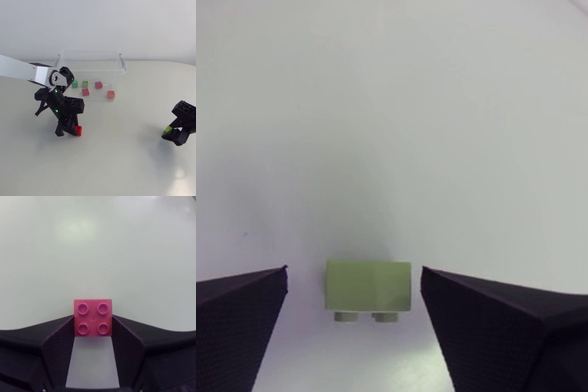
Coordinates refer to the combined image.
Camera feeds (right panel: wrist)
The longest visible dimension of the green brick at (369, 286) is 3.2cm.
